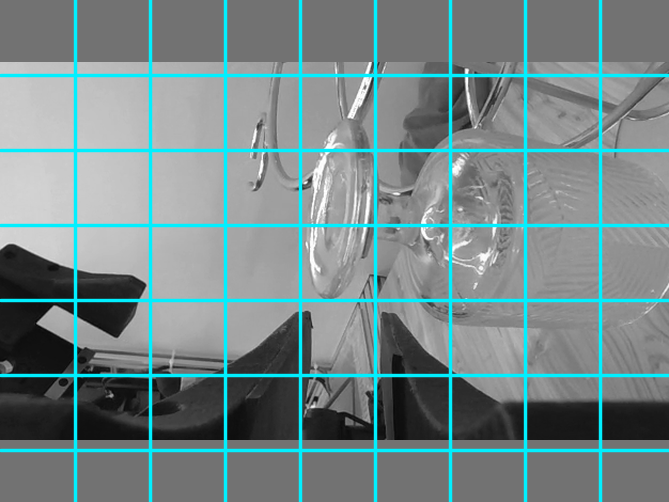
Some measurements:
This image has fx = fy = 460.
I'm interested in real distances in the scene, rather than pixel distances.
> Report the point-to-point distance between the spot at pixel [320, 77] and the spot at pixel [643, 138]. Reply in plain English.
The Euclidean distance from the spot at pixel [320, 77] to the spot at pixel [643, 138] measures 16.1 in.
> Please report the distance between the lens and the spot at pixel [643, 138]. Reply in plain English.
The distance from the camera to the spot at pixel [643, 138] is 11.4 in.
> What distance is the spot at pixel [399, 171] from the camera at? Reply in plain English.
Relative to the camera, the spot at pixel [399, 171] sits at a depth of 27.6 in.
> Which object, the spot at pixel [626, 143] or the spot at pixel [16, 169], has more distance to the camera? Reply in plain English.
Looking at the spot at pixel [626, 143] and the spot at pixel [16, 169], the one further back is the spot at pixel [16, 169].
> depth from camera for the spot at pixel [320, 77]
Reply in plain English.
In camera coordinates, the spot at pixel [320, 77] has a depth of 23.6 in.
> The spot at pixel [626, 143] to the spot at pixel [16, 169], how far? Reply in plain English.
distance from the spot at pixel [626, 143] to the spot at pixel [16, 169] is roughly 28.7 in
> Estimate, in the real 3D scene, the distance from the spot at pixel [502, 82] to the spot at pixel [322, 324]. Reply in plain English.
In the real scene, the spot at pixel [502, 82] and the spot at pixel [322, 324] are separated by 31.2 in, point to point.
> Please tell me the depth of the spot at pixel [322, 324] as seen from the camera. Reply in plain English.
From where the picture was taken, the spot at pixel [322, 324] is about 36.5 in away.
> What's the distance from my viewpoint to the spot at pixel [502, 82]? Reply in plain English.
The spot at pixel [502, 82] has a depth from the camera of 6.6 in.
